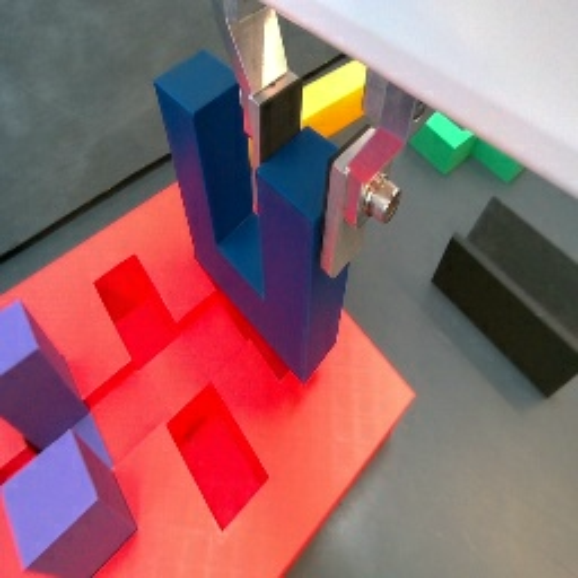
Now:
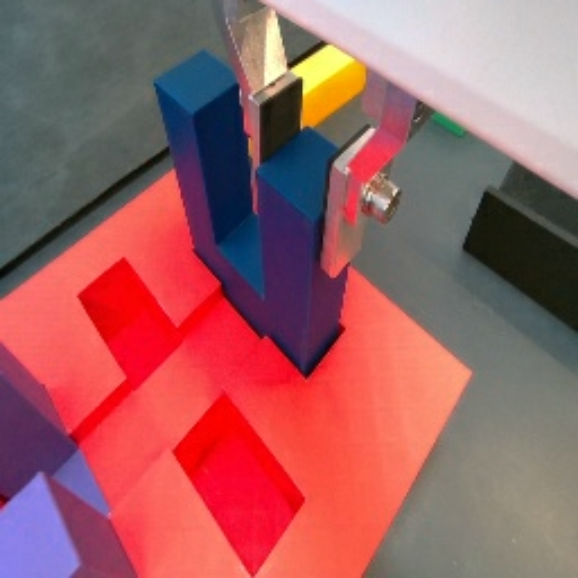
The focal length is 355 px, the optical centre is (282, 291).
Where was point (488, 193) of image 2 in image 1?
[454, 239]
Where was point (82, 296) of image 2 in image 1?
[97, 284]
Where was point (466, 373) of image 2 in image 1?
[410, 394]
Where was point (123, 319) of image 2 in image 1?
[129, 305]
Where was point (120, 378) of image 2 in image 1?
[126, 359]
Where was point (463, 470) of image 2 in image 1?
[406, 473]
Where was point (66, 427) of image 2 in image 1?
[81, 394]
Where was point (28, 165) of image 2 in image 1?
[52, 153]
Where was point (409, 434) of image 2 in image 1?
[357, 437]
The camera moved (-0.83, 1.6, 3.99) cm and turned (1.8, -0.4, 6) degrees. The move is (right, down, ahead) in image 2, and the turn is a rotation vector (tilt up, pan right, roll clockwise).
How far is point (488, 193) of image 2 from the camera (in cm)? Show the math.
In image 1: (454, 239)
Lens distortion: small, but non-square pixels can throw off triangulation
Depth ≈ 26.1 cm
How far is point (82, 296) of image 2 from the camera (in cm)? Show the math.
In image 1: (97, 284)
Lens distortion: small
Corrected for the turn = (97, 284) rotated by (-1.8, 0.4, -6) degrees = (101, 314)
Disparity in x = 101 − 82 = 19 px
Pixels from centre = 101 − 282 = -181 px
Depth = (focal length × move right − pixels from centre × move ahead) / disparity = (355 × (-0.83) − (-181) × 3.99) / 19 = (-294.65 − (-722.19)) / 19 = 427.54 / 19 = 22.5 cm
